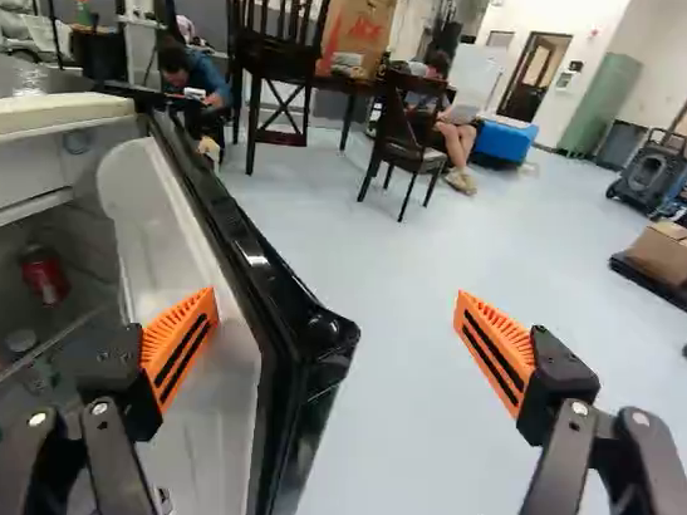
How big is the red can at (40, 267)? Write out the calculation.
Actual size ≈ 12.0 cm
Opposite edges: (32, 245), (55, 305)
Apparent size = √((55 - 32)² + (305 - 245)²) = 64 px
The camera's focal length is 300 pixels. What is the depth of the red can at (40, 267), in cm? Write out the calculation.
Distance from the camera = focal length · actual size / apparent size = 300 · 12.0 / 64 = 56.2 cm
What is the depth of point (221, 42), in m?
3.334
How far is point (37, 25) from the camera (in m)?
1.799
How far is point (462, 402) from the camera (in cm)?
102.4
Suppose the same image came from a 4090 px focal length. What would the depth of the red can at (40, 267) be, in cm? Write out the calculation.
Distance from the camera = focal length · actual size / apparent size = 4090 · 12.0 / 64 = 766.9 cm
